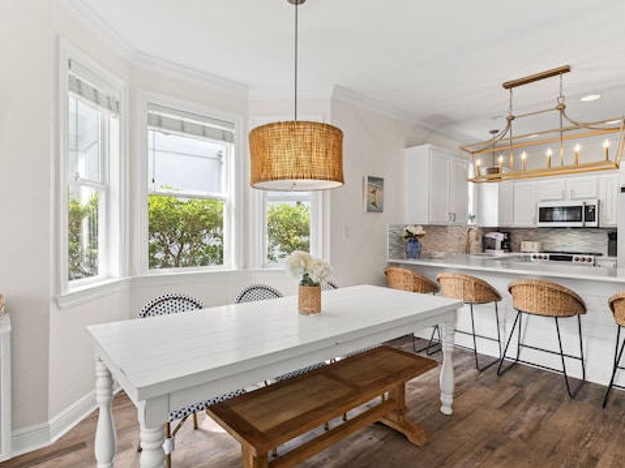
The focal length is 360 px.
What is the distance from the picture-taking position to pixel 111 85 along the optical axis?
273 cm

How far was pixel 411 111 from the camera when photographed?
443 centimetres

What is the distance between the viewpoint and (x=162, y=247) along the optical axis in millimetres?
3206

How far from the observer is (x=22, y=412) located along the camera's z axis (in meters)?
1.98

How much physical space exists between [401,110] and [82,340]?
396 centimetres

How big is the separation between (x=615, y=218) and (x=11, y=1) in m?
6.72

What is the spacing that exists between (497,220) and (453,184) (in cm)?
174

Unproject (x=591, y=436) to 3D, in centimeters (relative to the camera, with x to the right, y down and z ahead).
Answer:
(175, 127, 232)

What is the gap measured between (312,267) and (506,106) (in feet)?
11.5

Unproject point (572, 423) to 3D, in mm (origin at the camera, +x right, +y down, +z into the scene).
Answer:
(1741, 1274, 2475)

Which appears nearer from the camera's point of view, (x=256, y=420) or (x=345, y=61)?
(x=256, y=420)

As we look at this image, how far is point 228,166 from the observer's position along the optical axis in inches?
141

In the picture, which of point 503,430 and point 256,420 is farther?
point 503,430

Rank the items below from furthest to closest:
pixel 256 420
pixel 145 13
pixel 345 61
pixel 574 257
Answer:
pixel 574 257 > pixel 345 61 > pixel 145 13 > pixel 256 420

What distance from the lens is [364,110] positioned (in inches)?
160

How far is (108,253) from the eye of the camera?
2.83 meters

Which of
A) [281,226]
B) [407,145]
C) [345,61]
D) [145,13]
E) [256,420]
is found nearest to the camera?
[256,420]

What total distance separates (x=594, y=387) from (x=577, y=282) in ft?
2.84

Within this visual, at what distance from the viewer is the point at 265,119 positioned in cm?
365

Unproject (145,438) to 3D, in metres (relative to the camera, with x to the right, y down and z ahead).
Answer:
(-0.57, 0.69, 1.18)

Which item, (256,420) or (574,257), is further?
(574,257)

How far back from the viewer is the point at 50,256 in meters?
2.07

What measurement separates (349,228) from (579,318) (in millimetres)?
2175
